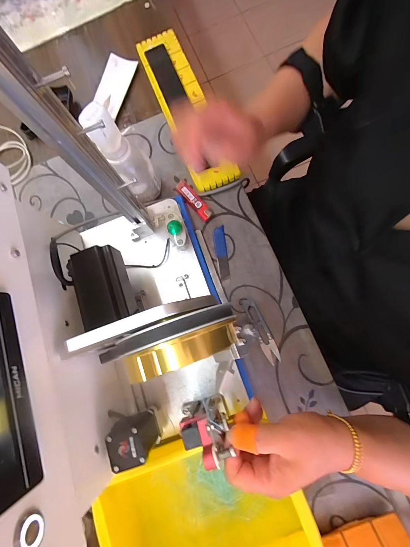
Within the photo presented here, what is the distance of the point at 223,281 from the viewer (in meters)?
0.416

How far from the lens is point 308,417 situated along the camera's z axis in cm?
25.4

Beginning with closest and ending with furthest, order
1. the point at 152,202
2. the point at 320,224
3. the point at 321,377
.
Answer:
1. the point at 320,224
2. the point at 321,377
3. the point at 152,202

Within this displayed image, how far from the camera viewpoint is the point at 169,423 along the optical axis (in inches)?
14.72

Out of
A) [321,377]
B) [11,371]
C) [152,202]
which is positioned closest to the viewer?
[11,371]

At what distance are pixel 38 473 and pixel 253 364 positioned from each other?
0.953 feet

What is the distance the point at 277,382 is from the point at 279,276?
16.3 cm

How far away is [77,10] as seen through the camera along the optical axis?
1.785 ft

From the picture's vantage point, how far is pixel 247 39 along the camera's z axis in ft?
4.228

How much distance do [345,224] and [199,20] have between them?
5.273ft

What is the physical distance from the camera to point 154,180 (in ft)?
1.348

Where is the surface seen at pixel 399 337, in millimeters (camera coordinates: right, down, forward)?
(183, 60, 238)

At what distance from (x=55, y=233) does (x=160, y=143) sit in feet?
0.846

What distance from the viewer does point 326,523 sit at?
351 mm

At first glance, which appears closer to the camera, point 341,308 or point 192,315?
point 192,315

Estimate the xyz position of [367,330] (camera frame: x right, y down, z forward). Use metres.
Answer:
(0.175, 0.061, 0.273)

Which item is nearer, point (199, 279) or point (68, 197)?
point (199, 279)

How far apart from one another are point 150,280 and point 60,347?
6.37 inches

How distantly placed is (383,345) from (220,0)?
182.6 centimetres

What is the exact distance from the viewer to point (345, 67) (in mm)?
265

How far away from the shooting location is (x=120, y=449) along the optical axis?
285mm

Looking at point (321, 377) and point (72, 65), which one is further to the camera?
point (72, 65)

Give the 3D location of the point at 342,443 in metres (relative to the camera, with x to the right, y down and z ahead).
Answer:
(0.133, 0.163, 0.244)
